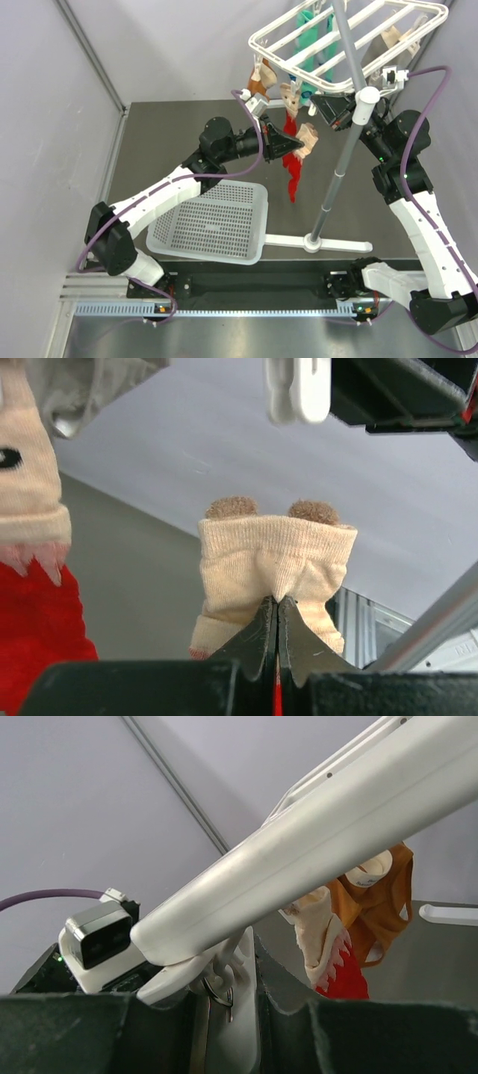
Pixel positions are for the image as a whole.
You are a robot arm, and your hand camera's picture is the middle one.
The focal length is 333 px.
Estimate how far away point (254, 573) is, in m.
0.145
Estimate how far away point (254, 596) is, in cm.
14.6
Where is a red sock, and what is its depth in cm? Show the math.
Location: (274, 557)
Edge pixels: (203, 576), (339, 586)
Size in pixels = sqrt((339 - 203)^2 + (586 - 576)^2) = 136 px
Actual size: about 6.1 cm
Depth = focal length * actual size / size in pixels = 333 * 6.1 / 136 = 14.9 cm
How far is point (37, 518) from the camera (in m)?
0.118
